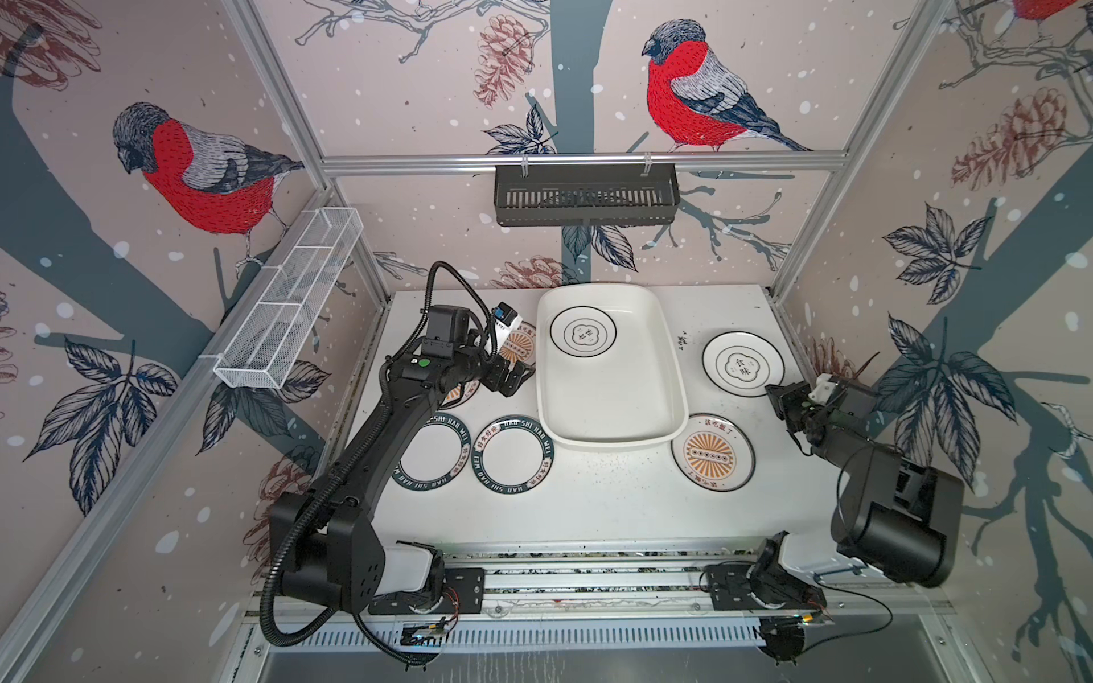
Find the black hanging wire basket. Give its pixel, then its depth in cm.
(524, 196), 95.6 cm
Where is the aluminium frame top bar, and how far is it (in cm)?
(785, 160), 94.0 cm
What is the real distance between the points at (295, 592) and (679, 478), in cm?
69.8
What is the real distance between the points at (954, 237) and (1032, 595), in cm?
53.9
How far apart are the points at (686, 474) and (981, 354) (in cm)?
52.5
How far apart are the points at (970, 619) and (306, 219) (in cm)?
146.6
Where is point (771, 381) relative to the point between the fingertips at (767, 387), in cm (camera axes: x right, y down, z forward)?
1.3, -1.2, 0.7
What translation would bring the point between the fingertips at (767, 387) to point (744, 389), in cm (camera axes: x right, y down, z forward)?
-4.9, 0.6, 0.4
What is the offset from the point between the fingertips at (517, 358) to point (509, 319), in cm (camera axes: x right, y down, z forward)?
-0.2, -7.6, -11.5
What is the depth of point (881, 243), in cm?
84.1
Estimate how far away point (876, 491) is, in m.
0.461
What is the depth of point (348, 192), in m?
1.017
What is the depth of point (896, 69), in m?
0.790
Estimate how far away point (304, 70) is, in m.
0.814
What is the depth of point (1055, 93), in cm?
54.0
